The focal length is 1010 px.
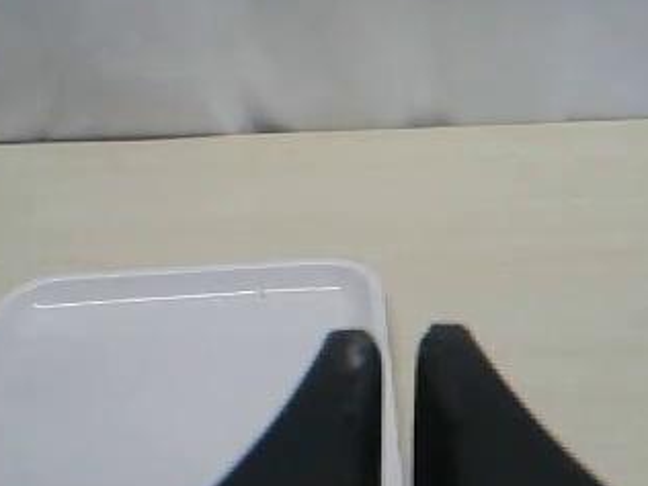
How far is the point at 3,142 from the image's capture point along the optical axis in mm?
733

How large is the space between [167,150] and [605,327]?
1.117ft

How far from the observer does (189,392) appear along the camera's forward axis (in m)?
0.473

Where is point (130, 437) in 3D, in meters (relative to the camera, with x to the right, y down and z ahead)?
(-0.083, 0.084, 0.449)

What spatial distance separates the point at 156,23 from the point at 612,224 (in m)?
0.324

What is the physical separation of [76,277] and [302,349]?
0.444 ft

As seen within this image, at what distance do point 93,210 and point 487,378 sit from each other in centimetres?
56.0

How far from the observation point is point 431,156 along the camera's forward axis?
26.63 inches

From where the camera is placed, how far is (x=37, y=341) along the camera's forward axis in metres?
0.516

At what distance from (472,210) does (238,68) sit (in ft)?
0.646

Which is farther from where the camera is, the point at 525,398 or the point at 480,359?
the point at 525,398

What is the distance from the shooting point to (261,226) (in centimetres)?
60.7

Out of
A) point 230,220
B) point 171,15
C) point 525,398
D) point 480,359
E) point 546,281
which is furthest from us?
point 171,15

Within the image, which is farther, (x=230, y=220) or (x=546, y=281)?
(x=230, y=220)

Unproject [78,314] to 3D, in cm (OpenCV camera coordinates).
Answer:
(-12.6, 3.7, 53.3)

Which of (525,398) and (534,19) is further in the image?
(534,19)

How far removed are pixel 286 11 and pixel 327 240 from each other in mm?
175

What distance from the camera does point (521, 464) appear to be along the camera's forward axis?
0.085 m

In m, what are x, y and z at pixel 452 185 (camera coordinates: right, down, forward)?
(0.081, -0.036, 0.637)

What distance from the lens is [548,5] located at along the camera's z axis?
65.7 cm

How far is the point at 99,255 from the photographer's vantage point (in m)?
0.588

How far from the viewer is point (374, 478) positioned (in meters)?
0.087

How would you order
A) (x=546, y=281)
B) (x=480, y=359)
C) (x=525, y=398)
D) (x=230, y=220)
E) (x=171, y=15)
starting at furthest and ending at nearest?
(x=171, y=15) → (x=230, y=220) → (x=546, y=281) → (x=525, y=398) → (x=480, y=359)
